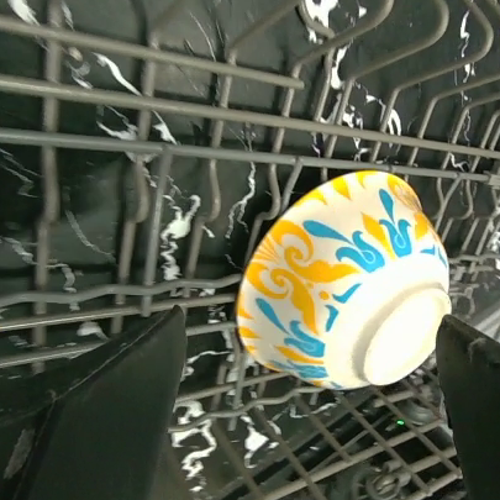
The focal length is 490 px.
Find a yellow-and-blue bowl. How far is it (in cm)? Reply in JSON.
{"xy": [342, 282], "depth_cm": 20.4}
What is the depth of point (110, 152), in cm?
17.1
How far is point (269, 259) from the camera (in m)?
0.213
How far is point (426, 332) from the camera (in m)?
0.233
